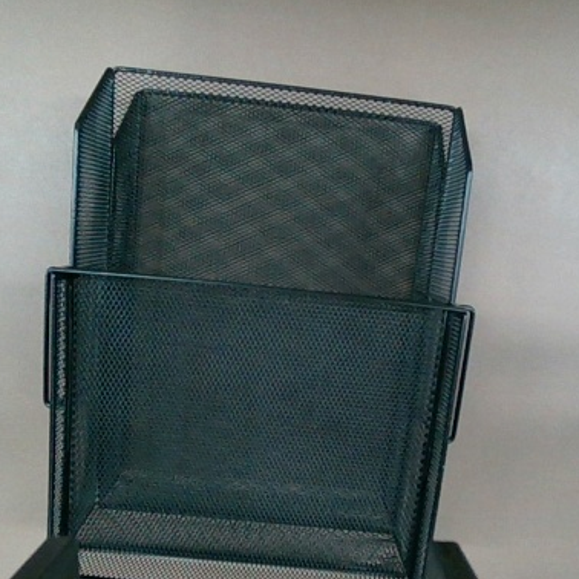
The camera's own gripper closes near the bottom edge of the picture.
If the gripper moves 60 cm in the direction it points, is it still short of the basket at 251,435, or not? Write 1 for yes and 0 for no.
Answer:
0
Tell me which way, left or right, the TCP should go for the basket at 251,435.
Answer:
left
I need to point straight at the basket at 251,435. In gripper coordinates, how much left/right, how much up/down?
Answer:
left 2.6 cm and down 6.3 cm
